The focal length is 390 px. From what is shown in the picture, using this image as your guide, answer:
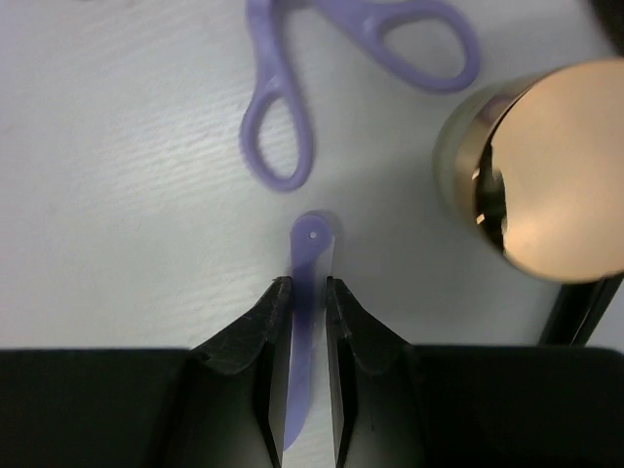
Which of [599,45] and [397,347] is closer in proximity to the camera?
[397,347]

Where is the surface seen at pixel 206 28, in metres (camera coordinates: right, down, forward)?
(-0.036, -0.071, 0.133)

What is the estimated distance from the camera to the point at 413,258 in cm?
14.8

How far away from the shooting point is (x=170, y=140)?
0.14 metres

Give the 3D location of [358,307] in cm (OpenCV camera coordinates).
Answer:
(1.4, 2.1, 10.8)

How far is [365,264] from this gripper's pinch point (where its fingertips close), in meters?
0.02

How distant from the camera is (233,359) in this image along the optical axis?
7.2 centimetres

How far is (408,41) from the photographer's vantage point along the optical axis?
128 mm

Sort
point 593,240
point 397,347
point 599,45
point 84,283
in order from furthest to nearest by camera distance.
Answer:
point 84,283
point 599,45
point 593,240
point 397,347

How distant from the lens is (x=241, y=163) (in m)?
0.14

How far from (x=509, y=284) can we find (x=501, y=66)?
3.14 inches

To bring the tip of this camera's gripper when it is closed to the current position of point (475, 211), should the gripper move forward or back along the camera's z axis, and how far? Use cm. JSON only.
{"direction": "back", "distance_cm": 4.8}

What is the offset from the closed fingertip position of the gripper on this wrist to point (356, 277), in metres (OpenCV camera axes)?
(0.019, -0.003, 0.003)

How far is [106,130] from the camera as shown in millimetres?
145

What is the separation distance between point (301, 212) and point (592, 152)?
91mm

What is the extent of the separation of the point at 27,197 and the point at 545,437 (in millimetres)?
184

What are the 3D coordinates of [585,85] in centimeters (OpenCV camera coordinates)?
(6.5, -3.5, 9.0)

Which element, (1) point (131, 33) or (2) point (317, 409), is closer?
(1) point (131, 33)

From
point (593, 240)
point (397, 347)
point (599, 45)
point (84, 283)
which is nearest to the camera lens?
point (397, 347)

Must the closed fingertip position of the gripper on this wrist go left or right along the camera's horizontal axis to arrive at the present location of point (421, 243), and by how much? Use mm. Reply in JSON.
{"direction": "right", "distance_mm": 43}

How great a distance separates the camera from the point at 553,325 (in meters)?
0.14

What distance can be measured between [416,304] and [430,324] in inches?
0.41

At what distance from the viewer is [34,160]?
0.15m

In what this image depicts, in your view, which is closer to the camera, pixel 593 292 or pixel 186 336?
pixel 593 292

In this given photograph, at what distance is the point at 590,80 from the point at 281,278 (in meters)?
0.11

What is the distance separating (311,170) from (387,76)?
4.2 cm

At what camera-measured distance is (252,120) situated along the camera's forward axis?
0.14 meters
